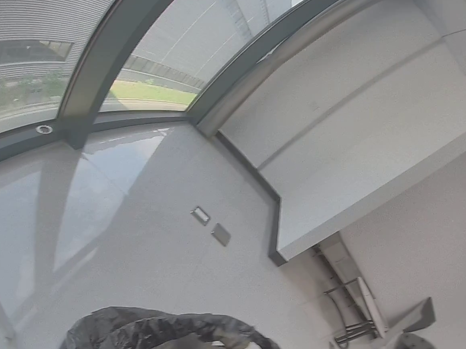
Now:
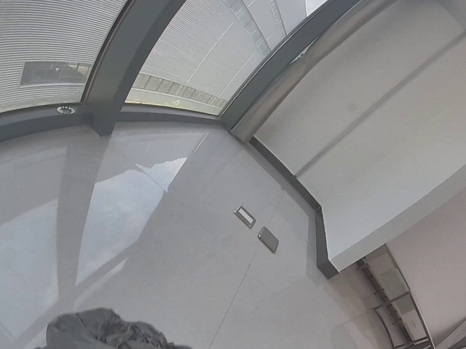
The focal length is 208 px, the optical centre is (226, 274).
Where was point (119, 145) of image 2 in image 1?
[90, 155]
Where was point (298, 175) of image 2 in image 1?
[260, 167]
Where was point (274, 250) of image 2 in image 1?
[225, 244]
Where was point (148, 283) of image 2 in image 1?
[118, 277]
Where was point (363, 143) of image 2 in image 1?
[323, 140]
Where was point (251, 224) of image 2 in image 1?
[205, 222]
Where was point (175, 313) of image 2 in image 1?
[138, 299]
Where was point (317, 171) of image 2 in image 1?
[278, 164]
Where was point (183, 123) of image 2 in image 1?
[150, 123]
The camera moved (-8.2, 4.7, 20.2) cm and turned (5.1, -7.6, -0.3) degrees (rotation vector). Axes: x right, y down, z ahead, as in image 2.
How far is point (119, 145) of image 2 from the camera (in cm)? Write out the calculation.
Match in image 1: (90, 155)
Lens distortion: too large to triangulate
Depth ≈ 69.0 cm
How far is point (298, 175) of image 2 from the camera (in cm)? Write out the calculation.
Match in image 1: (260, 167)
Lens distortion: too large to triangulate
Depth ≈ 209.4 cm
